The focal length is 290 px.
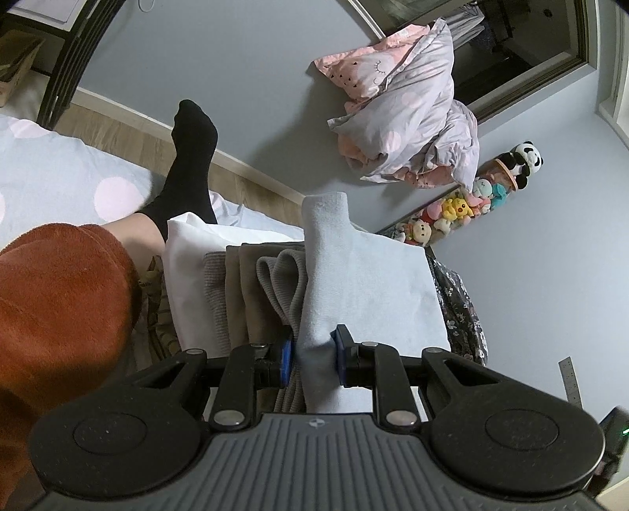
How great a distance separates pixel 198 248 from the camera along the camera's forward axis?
19.5 cm

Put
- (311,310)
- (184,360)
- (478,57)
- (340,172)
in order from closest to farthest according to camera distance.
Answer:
(184,360)
(311,310)
(340,172)
(478,57)

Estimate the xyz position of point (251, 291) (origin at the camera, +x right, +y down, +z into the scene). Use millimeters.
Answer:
(-34, 16, 155)

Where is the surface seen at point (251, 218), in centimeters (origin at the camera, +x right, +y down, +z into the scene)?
(-10.6, -7.3, 47.6)

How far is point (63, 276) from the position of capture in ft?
0.478

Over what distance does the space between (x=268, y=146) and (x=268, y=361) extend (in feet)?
4.227

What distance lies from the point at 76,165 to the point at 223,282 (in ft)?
0.845

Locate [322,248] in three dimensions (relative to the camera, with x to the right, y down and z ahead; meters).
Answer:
(0.003, -0.007, 0.140)

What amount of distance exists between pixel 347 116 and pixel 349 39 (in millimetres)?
314

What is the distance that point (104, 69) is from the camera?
2.172 feet

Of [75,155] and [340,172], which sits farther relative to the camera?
[340,172]

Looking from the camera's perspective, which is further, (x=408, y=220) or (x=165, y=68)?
(x=408, y=220)

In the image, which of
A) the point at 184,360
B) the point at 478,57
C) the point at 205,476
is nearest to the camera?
the point at 205,476

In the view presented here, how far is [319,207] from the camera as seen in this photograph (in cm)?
14.6

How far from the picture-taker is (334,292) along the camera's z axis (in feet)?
0.456

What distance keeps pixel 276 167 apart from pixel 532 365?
1922 mm

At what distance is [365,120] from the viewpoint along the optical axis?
0.917 m

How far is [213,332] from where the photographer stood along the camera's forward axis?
0.182 m

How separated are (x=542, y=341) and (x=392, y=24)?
1902mm

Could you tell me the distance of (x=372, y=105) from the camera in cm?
91.5

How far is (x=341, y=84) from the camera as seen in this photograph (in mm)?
965

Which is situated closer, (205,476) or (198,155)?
(205,476)

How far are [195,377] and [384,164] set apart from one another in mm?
1000
